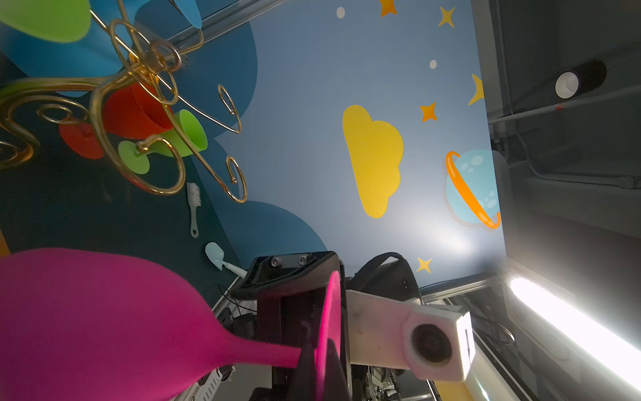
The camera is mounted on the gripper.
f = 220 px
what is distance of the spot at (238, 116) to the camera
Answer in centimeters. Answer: 71.1 cm
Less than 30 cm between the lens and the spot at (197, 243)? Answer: no
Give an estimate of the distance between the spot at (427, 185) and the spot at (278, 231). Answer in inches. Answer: 21.7 in
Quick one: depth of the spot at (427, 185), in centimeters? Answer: 77.8 cm
